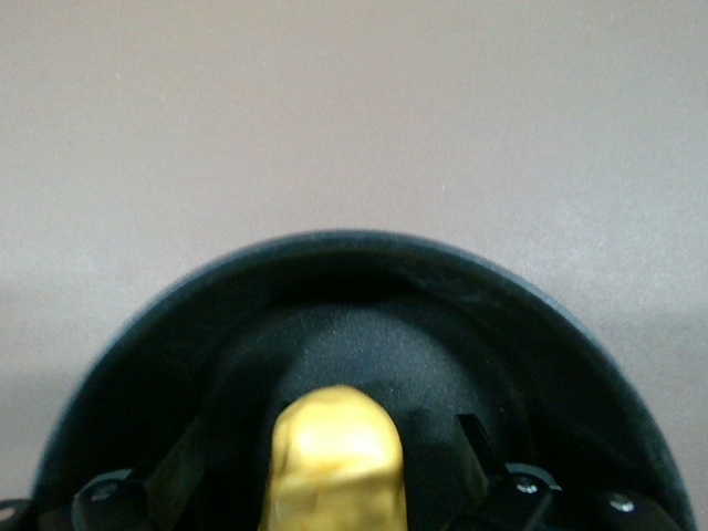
Estimate depth: the surface at [169, 433].
=> roughly 0.133 m
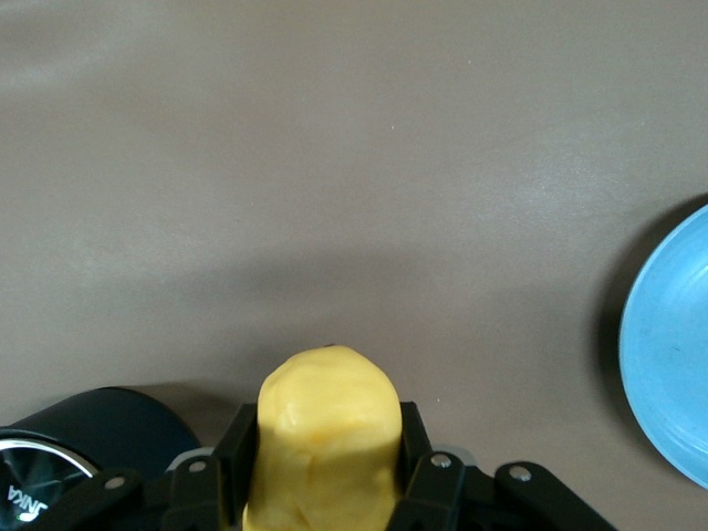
Estimate depth: the surface at [568, 125].
=> roughly 0.272 m
